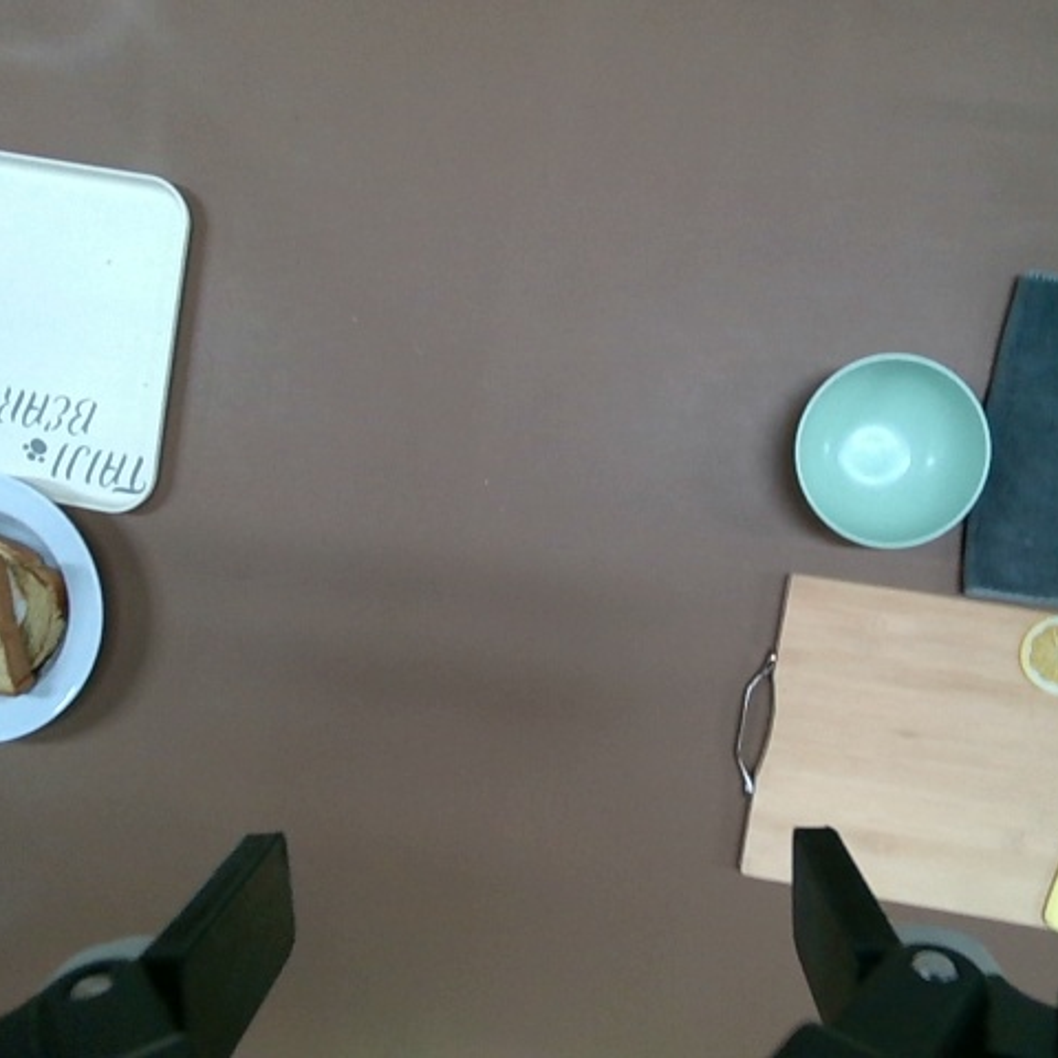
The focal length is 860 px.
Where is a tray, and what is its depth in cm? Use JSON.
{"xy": [34, 265], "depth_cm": 67.0}
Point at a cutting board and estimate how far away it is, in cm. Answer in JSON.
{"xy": [915, 743], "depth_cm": 63.9}
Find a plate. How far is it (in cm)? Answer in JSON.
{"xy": [1, 505], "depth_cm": 65.9}
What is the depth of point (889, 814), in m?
0.644
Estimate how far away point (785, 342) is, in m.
0.634
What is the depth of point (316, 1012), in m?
0.699
